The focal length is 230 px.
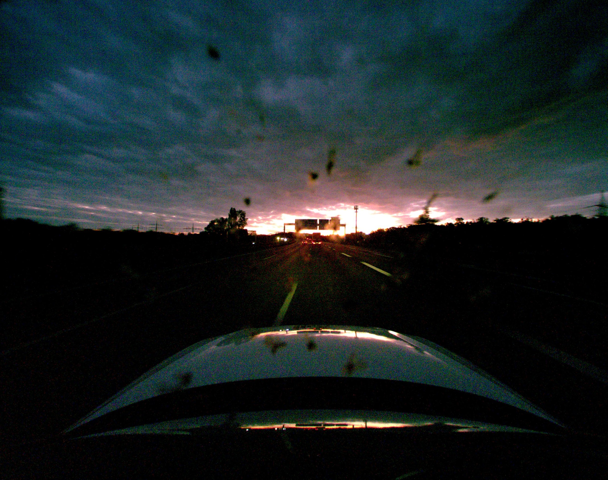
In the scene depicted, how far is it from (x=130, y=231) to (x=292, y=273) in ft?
182

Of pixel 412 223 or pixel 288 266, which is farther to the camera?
pixel 412 223

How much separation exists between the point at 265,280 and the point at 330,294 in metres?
3.36

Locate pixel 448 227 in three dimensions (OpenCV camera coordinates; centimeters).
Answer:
(2024, -162, 3283)

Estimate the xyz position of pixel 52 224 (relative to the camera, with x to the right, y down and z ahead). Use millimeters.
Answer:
(-39383, -2099, 35041)

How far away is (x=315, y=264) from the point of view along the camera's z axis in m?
14.4

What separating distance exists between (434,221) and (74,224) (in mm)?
63082

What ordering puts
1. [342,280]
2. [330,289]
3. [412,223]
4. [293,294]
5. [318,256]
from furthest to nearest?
1. [412,223]
2. [318,256]
3. [342,280]
4. [330,289]
5. [293,294]

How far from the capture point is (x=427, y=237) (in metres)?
34.4

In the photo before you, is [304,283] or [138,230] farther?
[138,230]

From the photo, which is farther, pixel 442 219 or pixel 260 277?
pixel 442 219

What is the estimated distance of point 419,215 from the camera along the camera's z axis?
35.1 meters

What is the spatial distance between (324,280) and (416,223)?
31.7 metres

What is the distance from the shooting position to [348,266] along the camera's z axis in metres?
13.4

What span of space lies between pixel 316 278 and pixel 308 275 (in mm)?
846

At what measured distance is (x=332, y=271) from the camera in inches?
435

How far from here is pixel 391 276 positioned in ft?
30.8

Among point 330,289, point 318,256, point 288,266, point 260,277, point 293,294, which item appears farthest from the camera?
point 318,256

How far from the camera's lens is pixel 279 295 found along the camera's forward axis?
6326mm

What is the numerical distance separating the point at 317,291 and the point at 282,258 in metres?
13.4

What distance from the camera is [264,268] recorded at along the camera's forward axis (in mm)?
12788

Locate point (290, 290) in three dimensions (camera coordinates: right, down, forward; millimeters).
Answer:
(-553, 1556, 6972)

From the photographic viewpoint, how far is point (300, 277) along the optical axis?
9.39 m
